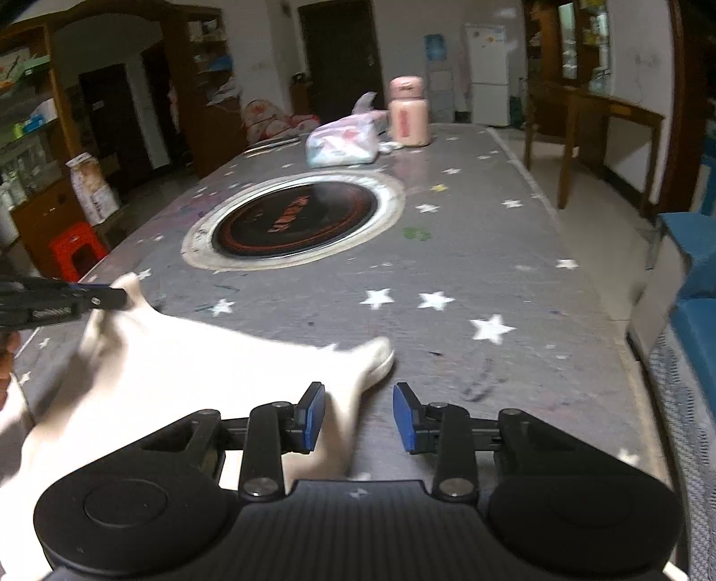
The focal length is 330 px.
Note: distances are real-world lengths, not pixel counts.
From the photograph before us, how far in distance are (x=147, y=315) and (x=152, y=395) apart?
0.095 metres

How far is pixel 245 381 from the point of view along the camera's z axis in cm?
19.7

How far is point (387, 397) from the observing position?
0.191 m

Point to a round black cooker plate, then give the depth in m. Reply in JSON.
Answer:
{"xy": [293, 219], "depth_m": 0.427}

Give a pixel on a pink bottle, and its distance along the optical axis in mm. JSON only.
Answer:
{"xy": [407, 113], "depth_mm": 576}

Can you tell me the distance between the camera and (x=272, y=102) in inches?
135.04

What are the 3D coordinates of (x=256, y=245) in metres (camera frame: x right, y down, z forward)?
(-0.123, -0.077, 0.384)

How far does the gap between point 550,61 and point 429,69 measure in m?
1.627

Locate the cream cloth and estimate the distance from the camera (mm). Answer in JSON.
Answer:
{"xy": [214, 371], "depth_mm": 219}

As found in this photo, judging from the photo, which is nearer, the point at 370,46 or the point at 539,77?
the point at 539,77

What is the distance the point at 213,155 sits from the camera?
3222 millimetres

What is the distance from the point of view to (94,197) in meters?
1.532

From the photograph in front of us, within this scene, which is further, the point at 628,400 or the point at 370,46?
the point at 370,46

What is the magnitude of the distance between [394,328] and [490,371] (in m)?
0.077

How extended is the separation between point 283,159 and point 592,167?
2949mm

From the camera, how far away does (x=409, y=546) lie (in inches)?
1.65

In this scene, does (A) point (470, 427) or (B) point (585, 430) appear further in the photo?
(B) point (585, 430)

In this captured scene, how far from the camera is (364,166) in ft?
1.818

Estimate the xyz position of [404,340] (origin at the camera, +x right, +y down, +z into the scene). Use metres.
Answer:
(0.033, 0.022, 0.234)

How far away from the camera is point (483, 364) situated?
0.682ft
